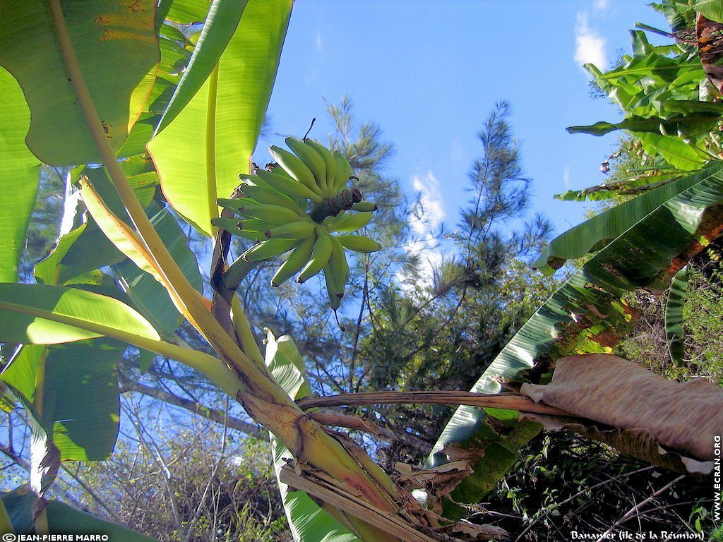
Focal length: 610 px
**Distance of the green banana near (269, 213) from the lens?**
1.22 m

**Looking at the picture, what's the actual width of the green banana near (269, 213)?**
0.03 m

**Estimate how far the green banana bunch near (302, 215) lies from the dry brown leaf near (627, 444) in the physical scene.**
0.80 m

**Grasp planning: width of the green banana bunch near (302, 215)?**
0.28 m

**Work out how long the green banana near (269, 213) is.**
0.15 m

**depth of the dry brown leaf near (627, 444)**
1.20 m

